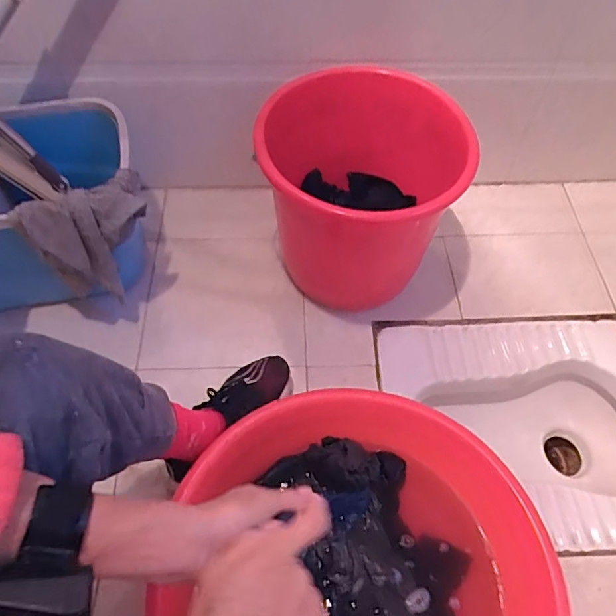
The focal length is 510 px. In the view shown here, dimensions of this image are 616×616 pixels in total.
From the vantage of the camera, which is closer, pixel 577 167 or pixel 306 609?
pixel 306 609

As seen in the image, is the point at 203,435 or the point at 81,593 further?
the point at 203,435

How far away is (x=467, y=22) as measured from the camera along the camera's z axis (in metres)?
0.979

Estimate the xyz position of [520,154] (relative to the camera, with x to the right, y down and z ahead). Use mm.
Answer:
(485, -351, 1156)

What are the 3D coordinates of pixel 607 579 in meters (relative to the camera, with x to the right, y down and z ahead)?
(0.440, 0.400, 0.746)

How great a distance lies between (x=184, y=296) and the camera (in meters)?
1.028

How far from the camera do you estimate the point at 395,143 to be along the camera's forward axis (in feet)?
3.310

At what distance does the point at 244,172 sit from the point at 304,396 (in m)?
0.654

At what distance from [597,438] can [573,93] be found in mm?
704

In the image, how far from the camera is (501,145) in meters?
1.128

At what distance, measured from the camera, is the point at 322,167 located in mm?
1085

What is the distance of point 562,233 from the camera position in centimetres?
113.3

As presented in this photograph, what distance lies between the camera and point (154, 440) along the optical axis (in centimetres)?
56.7

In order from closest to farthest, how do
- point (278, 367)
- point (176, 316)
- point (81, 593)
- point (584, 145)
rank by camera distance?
point (81, 593)
point (278, 367)
point (176, 316)
point (584, 145)

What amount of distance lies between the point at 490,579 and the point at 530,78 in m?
0.906

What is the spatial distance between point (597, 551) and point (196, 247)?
907mm

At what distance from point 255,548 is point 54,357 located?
0.217 meters

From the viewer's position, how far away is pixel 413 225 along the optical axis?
2.451 feet

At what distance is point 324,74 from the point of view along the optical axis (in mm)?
863

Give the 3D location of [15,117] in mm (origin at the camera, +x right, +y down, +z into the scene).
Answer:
(-534, -349, 925)

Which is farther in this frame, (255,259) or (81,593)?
(255,259)

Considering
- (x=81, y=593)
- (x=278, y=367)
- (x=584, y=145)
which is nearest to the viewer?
(x=81, y=593)

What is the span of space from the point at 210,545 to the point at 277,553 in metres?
0.053
